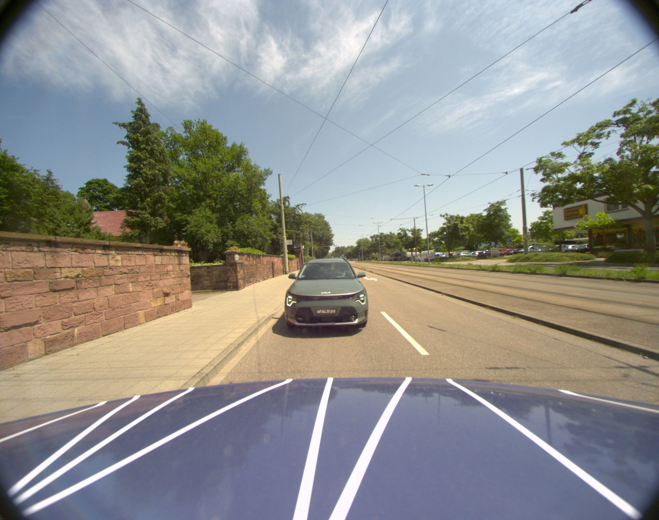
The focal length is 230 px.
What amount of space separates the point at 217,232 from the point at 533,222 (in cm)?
6313

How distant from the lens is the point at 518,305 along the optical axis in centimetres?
690

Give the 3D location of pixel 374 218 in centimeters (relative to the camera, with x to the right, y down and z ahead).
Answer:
(470, -468, 2482)

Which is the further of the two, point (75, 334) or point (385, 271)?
point (385, 271)

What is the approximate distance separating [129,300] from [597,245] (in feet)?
138

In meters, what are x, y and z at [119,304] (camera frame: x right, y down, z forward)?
(-4.61, 0.92, 5.06)

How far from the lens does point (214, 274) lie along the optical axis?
40.5 ft

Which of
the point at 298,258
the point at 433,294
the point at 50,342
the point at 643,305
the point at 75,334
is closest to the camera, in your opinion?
the point at 50,342

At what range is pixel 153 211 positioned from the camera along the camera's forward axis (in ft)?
44.1

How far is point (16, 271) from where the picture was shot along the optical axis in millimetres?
3434

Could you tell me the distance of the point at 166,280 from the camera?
6579 millimetres

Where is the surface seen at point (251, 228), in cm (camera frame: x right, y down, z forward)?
(-1009, -433, 2946)

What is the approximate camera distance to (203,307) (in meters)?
8.46

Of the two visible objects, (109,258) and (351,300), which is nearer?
(351,300)

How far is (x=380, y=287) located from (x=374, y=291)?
1.59 meters

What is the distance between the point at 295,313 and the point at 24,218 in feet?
124

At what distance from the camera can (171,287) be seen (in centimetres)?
675

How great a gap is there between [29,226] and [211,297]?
29.8m

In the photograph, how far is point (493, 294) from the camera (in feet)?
28.8

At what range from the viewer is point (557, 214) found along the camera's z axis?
2889 cm

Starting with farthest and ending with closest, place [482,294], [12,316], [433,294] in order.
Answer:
[433,294]
[482,294]
[12,316]

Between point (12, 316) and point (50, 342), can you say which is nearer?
point (12, 316)

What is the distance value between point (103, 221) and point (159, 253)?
152 feet
